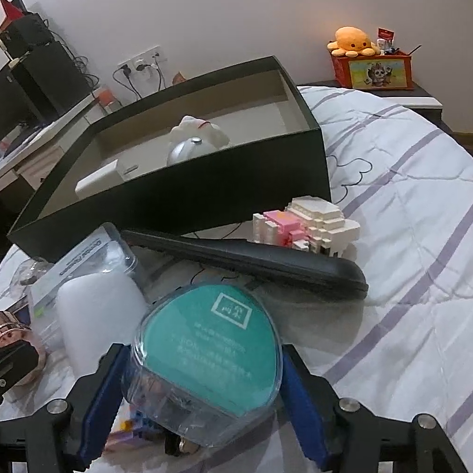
breadth of the teal lid at pixel column 208, row 347 ... 0.051 m
d(the remote at pixel column 253, row 262, the teal lid at pixel column 208, row 347) ... 0.040 m
